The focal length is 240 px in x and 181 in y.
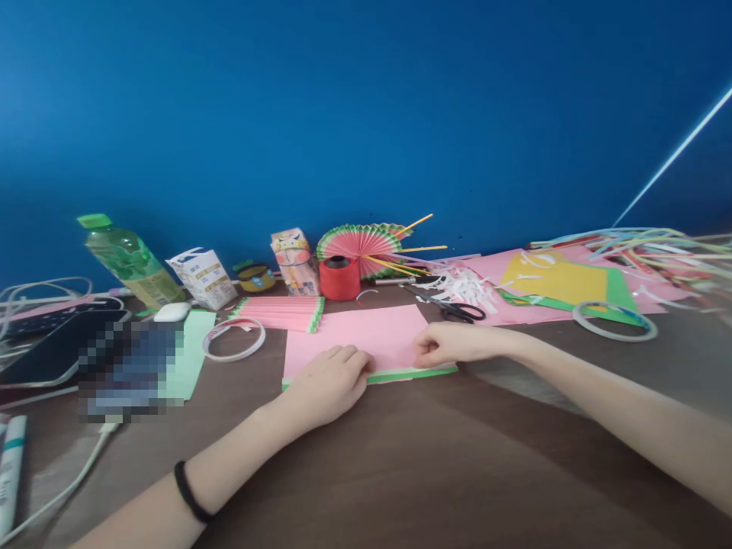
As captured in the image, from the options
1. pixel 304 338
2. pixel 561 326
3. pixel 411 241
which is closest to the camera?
pixel 304 338

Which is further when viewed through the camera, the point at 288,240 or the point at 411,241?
the point at 411,241

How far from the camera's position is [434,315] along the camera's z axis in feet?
1.29

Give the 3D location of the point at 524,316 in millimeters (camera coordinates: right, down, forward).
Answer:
(238, 84, 392)

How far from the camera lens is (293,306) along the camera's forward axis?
1.316 ft

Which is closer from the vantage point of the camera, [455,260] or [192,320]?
[192,320]

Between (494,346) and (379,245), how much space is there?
244 millimetres

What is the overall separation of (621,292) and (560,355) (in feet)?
1.06

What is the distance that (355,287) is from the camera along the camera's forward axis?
16.50 inches

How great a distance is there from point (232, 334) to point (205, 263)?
5.84 inches

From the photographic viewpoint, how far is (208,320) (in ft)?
1.21

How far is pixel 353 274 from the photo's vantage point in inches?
15.76

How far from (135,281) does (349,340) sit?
351 millimetres

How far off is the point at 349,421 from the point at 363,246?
306 mm

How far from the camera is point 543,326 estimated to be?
0.38m

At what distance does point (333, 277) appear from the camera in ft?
1.28

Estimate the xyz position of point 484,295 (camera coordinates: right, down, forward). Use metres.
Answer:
(0.200, 0.047, 0.436)

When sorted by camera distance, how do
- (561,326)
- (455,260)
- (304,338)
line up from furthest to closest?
(455,260), (561,326), (304,338)

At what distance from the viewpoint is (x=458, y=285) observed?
0.46m

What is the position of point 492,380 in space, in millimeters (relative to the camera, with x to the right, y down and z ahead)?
(145, 163, 295)

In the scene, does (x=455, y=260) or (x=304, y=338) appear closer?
(x=304, y=338)

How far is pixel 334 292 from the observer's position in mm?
410

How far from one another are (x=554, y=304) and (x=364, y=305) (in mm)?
299
